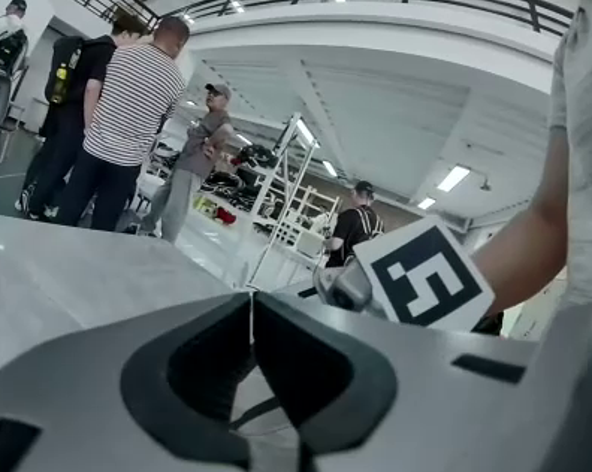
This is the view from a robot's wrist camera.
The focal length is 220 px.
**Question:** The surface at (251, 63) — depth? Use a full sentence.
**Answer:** From where the picture was taken, the surface at (251, 63) is about 2.55m away.

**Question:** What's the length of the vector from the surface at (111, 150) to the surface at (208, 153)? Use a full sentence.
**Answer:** The surface at (111, 150) and the surface at (208, 153) are 0.89m apart.

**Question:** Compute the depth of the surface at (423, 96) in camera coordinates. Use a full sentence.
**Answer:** The distance between the lens and the surface at (423, 96) is 2.02m.

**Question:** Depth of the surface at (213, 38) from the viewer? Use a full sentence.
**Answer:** The z-distance from the camera to the surface at (213, 38) is 1.97m.

